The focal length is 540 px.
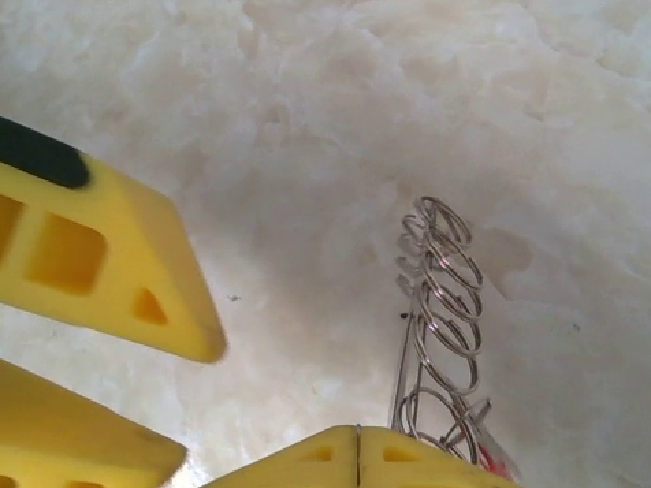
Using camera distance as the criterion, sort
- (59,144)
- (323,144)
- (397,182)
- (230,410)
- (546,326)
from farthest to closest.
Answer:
(323,144)
(397,182)
(230,410)
(546,326)
(59,144)

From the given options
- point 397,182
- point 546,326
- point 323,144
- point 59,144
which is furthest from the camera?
point 323,144

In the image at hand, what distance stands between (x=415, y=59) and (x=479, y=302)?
14.7 centimetres

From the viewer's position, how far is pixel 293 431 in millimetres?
240

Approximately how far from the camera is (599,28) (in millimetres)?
274

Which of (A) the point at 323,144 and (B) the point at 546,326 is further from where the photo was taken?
(A) the point at 323,144

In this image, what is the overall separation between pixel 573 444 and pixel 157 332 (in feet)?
0.593

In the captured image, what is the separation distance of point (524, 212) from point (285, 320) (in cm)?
12.5

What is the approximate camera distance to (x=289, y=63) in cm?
33.0

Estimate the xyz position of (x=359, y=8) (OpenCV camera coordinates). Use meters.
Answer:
(0.021, -0.144, 0.330)

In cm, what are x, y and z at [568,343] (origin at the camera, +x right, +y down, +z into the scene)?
(10.2, 4.2, 21.8)

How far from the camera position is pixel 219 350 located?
9.4 cm

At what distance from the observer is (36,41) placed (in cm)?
41.8

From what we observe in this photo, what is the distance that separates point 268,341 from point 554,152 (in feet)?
0.543

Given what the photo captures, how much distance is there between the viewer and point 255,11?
358 millimetres

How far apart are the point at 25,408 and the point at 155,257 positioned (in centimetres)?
4.2

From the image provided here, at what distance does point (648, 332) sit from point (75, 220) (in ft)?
0.707

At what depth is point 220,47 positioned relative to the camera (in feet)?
1.161

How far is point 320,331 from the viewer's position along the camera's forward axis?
0.255 m

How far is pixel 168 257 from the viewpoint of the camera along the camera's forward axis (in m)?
0.092

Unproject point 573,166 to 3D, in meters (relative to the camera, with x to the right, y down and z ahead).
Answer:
(0.118, -0.037, 0.248)

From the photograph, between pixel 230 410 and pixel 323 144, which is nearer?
pixel 230 410
